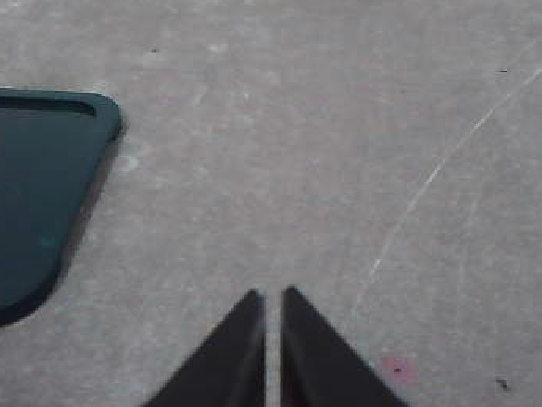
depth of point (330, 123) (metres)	0.39
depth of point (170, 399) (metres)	0.09
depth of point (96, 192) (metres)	0.33
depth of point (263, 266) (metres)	0.30
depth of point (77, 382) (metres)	0.25
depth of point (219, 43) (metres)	0.47
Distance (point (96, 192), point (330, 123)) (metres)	0.14
